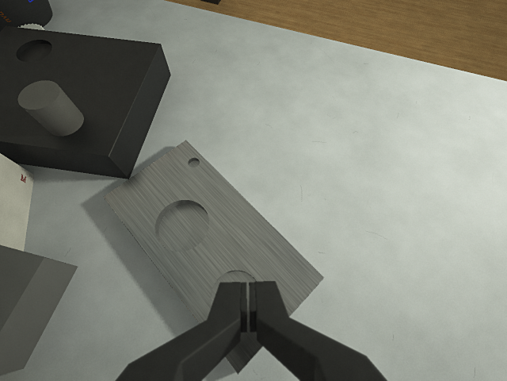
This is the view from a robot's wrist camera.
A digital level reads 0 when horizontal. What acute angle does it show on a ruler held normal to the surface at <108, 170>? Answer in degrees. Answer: ~0 degrees
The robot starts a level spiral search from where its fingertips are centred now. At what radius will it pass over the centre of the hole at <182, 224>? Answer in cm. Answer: ~8.3 cm
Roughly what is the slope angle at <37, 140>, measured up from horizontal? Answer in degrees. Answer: ~0 degrees
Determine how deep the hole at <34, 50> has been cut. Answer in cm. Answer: ~0.5 cm
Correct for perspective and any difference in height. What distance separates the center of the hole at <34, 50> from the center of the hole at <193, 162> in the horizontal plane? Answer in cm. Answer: ~21.1 cm
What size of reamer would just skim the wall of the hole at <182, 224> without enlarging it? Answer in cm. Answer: ~4.6 cm
